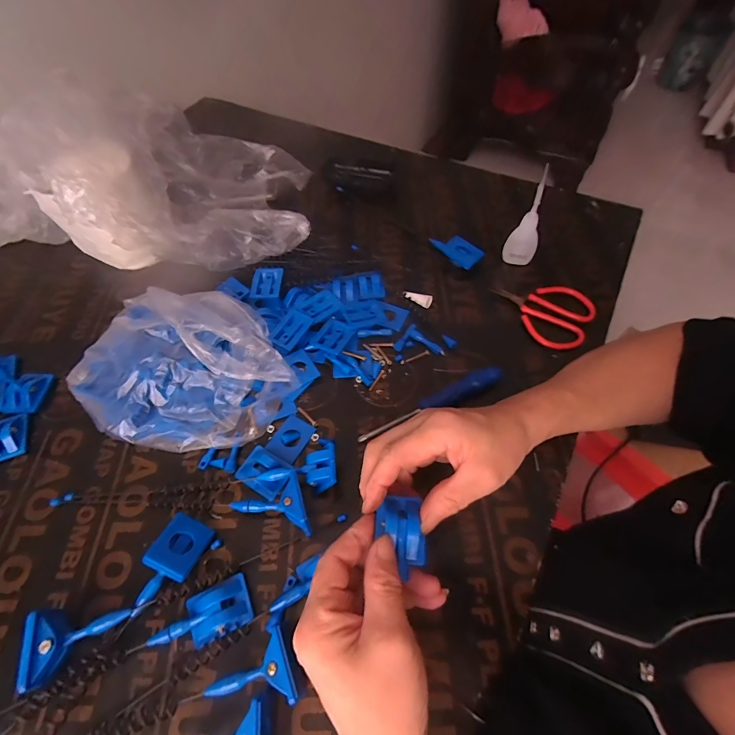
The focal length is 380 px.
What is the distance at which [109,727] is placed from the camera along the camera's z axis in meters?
0.248

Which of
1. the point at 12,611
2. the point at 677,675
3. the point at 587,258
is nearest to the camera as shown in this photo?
the point at 677,675

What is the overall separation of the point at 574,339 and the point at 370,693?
0.365 m

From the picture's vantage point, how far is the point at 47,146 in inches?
15.07

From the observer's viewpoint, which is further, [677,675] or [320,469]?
[320,469]

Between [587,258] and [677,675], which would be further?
[587,258]

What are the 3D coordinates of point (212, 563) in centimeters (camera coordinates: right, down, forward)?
(-12.5, 15.8, 30.5)

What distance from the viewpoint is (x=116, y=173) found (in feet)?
1.293

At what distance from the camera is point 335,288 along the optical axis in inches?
17.53

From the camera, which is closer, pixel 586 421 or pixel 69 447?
pixel 586 421

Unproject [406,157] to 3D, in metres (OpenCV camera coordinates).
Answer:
(0.062, -0.331, 0.595)

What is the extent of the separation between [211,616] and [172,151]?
1.692 feet

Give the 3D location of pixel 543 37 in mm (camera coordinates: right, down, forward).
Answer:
(648, -1213, 1389)

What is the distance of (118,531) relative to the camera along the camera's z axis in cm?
32.3

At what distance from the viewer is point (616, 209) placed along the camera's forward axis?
0.513 meters

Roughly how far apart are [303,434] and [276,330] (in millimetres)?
124

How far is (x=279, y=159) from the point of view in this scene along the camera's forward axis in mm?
562

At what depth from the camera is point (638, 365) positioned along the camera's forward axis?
32.4 centimetres

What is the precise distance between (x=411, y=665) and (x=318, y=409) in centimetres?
22.4

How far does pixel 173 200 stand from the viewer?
46.3 centimetres

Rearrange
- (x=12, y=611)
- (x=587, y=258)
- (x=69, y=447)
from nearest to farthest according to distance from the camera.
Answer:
1. (x=12, y=611)
2. (x=69, y=447)
3. (x=587, y=258)

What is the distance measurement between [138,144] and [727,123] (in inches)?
92.45

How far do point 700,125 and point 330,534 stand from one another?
7.916 ft
